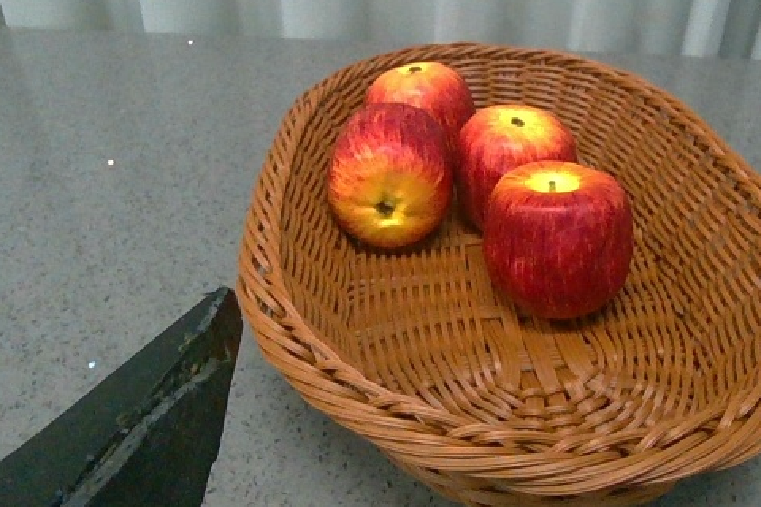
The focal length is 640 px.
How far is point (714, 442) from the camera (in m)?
0.172
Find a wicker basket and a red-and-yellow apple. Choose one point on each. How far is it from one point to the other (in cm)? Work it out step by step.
Wicker basket: at (627, 384), depth ≈ 25.9 cm
Red-and-yellow apple: at (557, 243), depth ≈ 26.0 cm
Gap across the image ≈ 6.5 cm
Depth gap = 26.0 − 25.9 = 0.1 cm
Distance = √(gap across the image² + depth gap²) = √(6.5² + 0.1²) = 6.5 cm
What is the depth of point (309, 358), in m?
0.200
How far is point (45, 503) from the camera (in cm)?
5.9
